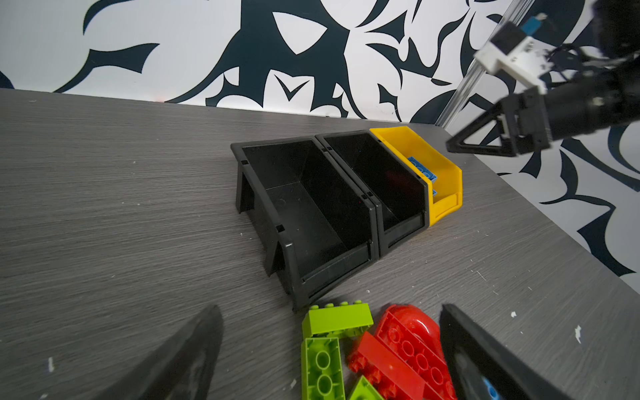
Operator: So, the yellow bin at (398, 138) or the black bin at (312, 213), which would you say is farther from the gripper's fingertips?
[1] the yellow bin
[2] the black bin
Robot: 1
Operator: Okay, so there's the lime green brick at (363, 385). Is the black bin at (312, 213) farther from the camera than that, or closer?
[1] farther
[2] closer
Robot: 1
Operator: fingertips to the left of the lime green brick at (363, 385)?
[1] Yes
[2] No
Robot: 1
Operator: For the yellow bin at (398, 138) to reach the location of the lime green lego at (323, 385), what distances along the camera's left/right, up/down and forward/back are needed?
[1] right: 15.3 centimeters, up: 25.6 centimeters and back: 28.6 centimeters
[2] left: 15.3 centimeters, up: 25.6 centimeters and back: 28.6 centimeters
[3] left: 15.3 centimeters, down: 25.6 centimeters and back: 28.6 centimeters
[4] right: 15.3 centimeters, down: 25.6 centimeters and back: 28.6 centimeters
Robot: 3
Operator: The lime green brick at (363, 385) stays where it is. Does the black bin at (312, 213) need to move up or down in the image to get there?
[1] up
[2] down
Robot: 2
